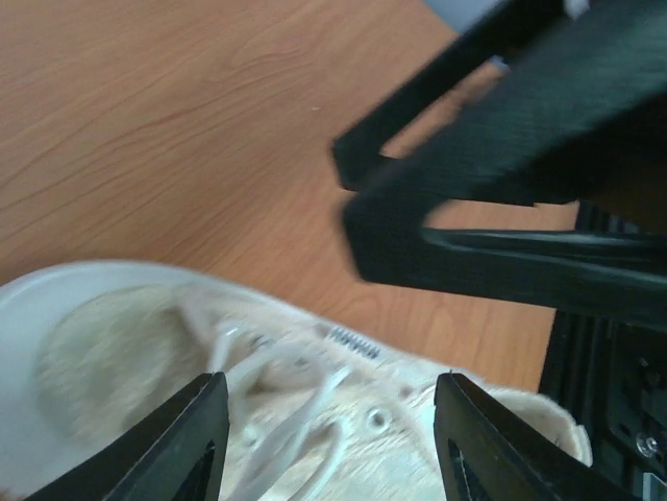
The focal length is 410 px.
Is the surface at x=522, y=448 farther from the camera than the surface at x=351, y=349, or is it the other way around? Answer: The surface at x=351, y=349.
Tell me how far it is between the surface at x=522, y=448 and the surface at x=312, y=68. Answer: About 33.3 cm.
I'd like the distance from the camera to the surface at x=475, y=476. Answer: About 7.9 cm.
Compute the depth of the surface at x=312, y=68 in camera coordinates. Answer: About 33.6 cm.
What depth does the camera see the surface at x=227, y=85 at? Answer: About 28.8 cm.
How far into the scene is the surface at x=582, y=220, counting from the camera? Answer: About 41.0 cm.
